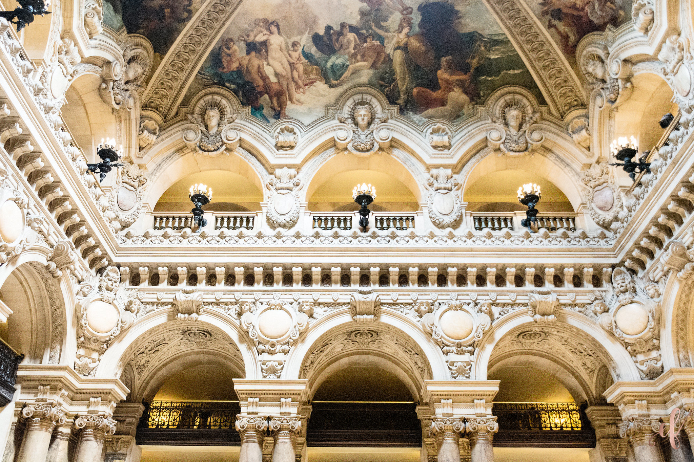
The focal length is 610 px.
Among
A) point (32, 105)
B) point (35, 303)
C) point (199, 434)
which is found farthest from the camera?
point (199, 434)

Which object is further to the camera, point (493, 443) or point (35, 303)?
point (493, 443)

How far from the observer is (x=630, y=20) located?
11.6m

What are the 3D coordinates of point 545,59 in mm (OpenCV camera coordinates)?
(4437, -3850, 13539)

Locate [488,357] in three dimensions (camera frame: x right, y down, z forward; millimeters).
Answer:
(2619, 2352, 11234)

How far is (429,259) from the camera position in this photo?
1178cm

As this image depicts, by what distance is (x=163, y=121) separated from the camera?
13859 millimetres

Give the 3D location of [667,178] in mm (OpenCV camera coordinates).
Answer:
(5171, -854, 9781)

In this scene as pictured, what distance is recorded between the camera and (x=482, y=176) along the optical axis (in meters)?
14.2

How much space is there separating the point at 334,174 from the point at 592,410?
300 inches

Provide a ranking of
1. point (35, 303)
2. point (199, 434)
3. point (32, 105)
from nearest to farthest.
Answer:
point (32, 105) < point (35, 303) < point (199, 434)

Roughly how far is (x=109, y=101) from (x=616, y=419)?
12.2m

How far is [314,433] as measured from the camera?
12.7 m

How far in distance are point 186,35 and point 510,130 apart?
7583 millimetres

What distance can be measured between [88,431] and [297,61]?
8756 mm

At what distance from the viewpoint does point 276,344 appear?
11.2 meters

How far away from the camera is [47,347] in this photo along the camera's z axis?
416 inches

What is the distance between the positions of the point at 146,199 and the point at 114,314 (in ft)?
9.54

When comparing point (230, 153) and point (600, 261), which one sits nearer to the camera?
point (600, 261)

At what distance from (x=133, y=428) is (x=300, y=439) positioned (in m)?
3.48

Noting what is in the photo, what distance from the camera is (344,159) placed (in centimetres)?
1395

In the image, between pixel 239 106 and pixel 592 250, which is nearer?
pixel 592 250

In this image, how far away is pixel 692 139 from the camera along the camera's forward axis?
9.02 m
